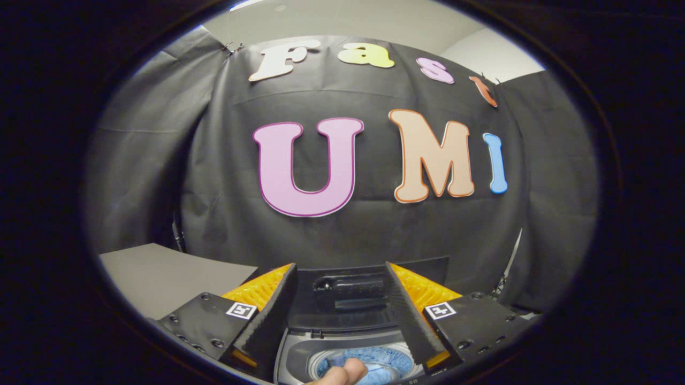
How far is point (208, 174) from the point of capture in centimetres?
43.2

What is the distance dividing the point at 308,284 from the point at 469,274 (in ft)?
1.989

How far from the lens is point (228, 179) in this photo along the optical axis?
44.6 centimetres

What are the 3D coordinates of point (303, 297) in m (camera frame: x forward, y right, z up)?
(0.275, -0.080, -0.210)

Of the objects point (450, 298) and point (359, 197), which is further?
point (359, 197)

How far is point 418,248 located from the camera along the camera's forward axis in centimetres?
47.5

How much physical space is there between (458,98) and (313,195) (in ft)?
2.285

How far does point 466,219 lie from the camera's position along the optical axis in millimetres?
481

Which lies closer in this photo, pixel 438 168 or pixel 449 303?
pixel 449 303

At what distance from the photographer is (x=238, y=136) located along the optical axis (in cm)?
43.6

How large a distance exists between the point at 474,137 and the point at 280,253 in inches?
31.36

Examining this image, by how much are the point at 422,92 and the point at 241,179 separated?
67.6 centimetres

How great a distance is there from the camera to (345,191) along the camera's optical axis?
45.3 cm

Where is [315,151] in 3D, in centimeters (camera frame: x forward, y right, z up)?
(44.6, -8.2, 14.8)

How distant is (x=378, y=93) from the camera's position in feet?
1.449

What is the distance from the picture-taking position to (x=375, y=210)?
459 mm

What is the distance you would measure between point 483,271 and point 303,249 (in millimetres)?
720

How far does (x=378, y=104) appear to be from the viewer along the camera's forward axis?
44.2 cm

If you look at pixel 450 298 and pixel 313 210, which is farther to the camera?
pixel 313 210

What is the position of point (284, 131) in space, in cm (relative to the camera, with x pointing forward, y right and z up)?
(43.6, -17.3, 22.0)

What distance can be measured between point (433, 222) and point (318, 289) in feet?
1.242
